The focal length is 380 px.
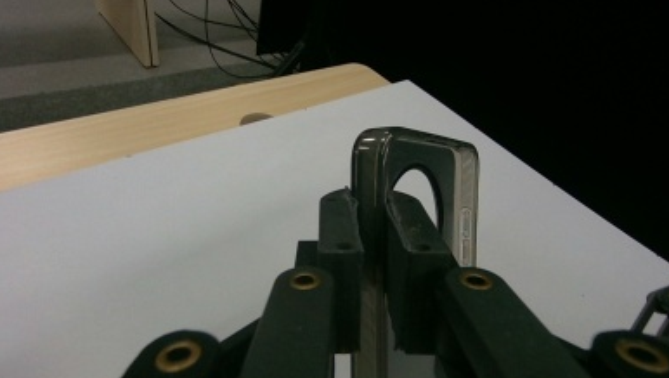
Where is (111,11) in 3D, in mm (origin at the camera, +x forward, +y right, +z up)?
(1631, -962, 768)

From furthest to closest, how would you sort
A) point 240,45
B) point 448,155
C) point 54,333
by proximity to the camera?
point 240,45 → point 54,333 → point 448,155

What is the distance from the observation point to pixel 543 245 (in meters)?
0.375

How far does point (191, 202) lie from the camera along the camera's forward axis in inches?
12.33

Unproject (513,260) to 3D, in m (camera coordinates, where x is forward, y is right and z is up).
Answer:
(0.350, 0.169, -0.068)

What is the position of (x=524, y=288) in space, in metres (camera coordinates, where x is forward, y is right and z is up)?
(0.330, 0.168, -0.088)

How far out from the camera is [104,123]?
38.4cm

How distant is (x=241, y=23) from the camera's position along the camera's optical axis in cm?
191.3

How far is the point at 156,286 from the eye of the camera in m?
0.255

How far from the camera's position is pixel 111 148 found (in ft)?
1.187

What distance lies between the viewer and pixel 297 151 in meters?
0.389

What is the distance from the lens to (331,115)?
17.73 inches

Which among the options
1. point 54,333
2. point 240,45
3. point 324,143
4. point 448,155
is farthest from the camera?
point 240,45

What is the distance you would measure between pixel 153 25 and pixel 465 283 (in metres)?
1.716

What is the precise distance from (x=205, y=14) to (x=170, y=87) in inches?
24.48

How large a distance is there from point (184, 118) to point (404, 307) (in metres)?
0.396

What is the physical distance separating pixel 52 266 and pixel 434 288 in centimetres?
27.1

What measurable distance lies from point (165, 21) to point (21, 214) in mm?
1870

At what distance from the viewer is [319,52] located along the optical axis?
4.598 ft

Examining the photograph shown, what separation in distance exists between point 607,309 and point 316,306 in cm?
38.1

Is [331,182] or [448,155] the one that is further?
[331,182]

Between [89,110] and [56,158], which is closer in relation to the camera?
[56,158]

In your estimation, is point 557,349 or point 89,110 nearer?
point 557,349
